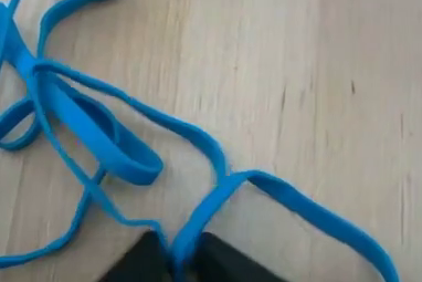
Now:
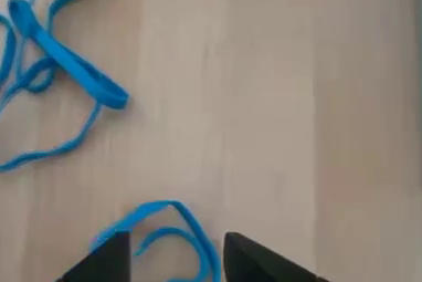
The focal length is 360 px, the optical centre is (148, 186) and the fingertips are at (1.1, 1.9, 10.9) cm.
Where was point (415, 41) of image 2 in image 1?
out of view
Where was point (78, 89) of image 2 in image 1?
[82, 149]
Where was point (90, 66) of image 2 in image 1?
[101, 114]
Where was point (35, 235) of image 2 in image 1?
out of view
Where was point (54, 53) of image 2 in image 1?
[44, 95]
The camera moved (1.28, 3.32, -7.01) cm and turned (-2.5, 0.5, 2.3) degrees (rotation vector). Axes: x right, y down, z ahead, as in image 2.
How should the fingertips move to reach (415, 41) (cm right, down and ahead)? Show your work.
In image 1: out of view, so can't triangulate
Depth by eye ≈ 18.6 cm
Right of the camera ≈ 14.0 cm
Down from the camera ≈ -7.6 cm
From the fingertips = (right, down, depth) - fingertips = (14.0, -7.6, 18.6) - (1.1, 1.9, 10.9) = (12.9, -9.5, 7.7) cm
Between the fingers? no
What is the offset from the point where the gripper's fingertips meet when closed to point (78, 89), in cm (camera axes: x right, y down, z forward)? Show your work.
In image 1: (82, 149)
Lens distortion: small
With the camera's turn undone = (82, 149) rotated by (2.5, -0.5, -2.3) degrees = (77, 136)
Parallax in y = 136 - 89 = 47 px
Pixels from centre = 136 - 186 = -50 px
Depth = (focal length · move down - pixels from centre · move ahead) / parallax = (360 · 3.32 - (-50) · (-7.01)) / 47 = (1195.2 - 350.5) / 47 = 844.7 / 47 = 18.0 cm
Right of the camera = (x - centre x) · depth / focal length = (78 - 148) · 18.0 / 360 = -3.5 cm
Down from the camera = (y - centre y) · depth / focal length = (89 - 186) · 18.0 / 360 = -4.8 cm
From the fingertips = (right, down, depth) - fingertips = (-3.5, -4.8, 18.0) - (1.1, 1.9, 10.9) = (-4.6, -6.7, 7.1) cm
Between the fingers? no
